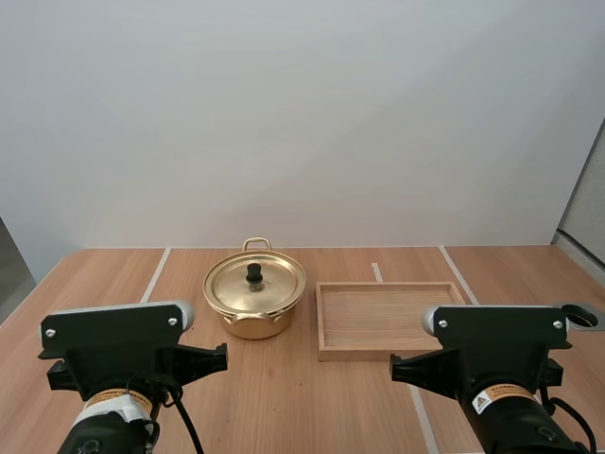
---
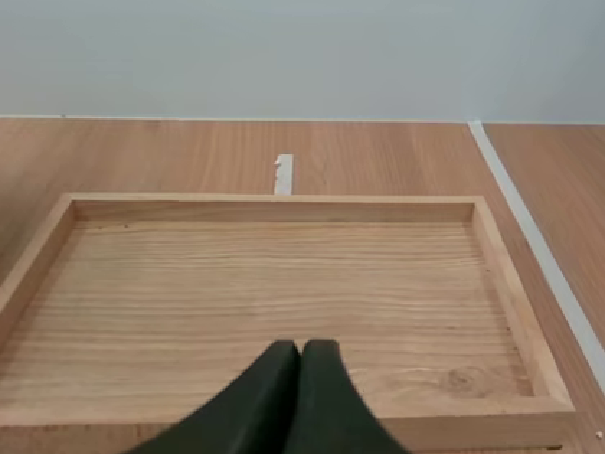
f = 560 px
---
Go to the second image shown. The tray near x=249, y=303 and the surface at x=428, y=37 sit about 271 mm from each other.
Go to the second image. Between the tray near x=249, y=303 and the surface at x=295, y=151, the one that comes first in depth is the tray near x=249, y=303.
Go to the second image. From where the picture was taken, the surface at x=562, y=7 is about 419 mm away.
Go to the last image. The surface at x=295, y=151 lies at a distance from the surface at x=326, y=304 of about 178 mm.
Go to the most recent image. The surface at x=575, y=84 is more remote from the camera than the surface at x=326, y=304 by 163 mm.
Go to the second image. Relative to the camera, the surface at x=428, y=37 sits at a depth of 439 mm.
